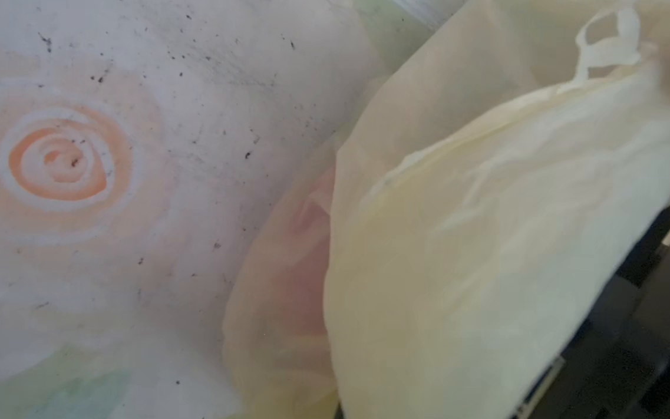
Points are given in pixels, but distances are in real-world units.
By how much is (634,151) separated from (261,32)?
154mm

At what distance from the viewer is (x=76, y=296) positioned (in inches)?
5.37

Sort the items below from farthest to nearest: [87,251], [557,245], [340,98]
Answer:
[340,98], [87,251], [557,245]

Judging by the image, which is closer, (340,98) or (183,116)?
(183,116)

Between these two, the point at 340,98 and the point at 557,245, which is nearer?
the point at 557,245

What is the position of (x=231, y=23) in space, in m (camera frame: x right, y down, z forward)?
(-0.044, -0.076, 0.170)

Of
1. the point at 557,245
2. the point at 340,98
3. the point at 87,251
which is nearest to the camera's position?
the point at 557,245

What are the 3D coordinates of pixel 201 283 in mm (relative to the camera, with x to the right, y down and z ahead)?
(-47, 24, 152)

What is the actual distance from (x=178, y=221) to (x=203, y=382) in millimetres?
52

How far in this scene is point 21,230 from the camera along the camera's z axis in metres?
0.13

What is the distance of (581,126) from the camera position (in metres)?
0.07

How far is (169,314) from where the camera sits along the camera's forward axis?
0.15 metres

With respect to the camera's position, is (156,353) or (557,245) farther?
(156,353)

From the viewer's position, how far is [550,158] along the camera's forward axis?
0.07m

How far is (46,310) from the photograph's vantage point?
13.3 cm

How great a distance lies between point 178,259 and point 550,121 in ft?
0.42

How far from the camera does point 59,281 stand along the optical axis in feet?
0.44

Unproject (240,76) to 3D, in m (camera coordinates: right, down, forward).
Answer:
(-0.039, -0.054, 0.168)

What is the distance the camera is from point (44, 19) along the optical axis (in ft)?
0.46

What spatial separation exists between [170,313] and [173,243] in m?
0.02

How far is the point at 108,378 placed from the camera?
0.14 m

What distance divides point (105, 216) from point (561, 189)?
0.452 ft

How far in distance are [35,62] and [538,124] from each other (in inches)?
6.13
